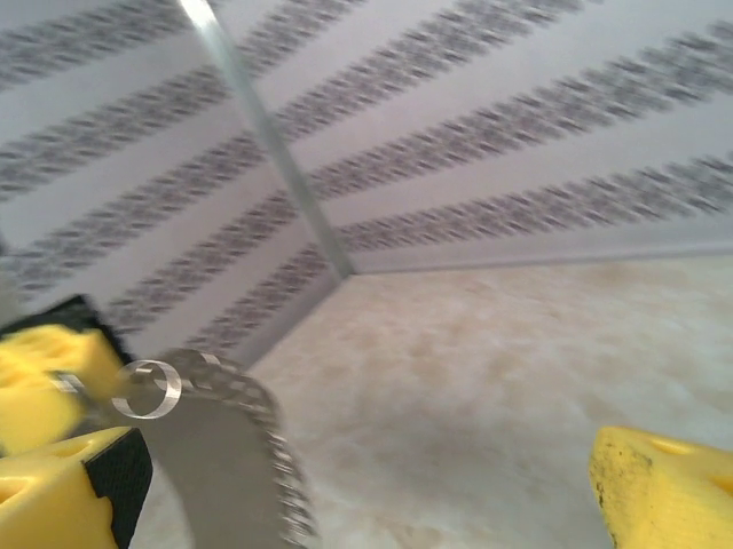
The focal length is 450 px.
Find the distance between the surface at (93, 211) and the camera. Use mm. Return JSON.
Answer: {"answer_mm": 722}
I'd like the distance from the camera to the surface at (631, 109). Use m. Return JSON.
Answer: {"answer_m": 0.510}
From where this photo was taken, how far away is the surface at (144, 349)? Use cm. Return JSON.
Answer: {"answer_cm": 76.8}
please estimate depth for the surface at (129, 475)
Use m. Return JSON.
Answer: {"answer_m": 0.087}
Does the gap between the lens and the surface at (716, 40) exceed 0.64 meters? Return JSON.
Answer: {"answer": false}
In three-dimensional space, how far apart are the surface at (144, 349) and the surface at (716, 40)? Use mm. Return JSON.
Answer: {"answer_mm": 868}
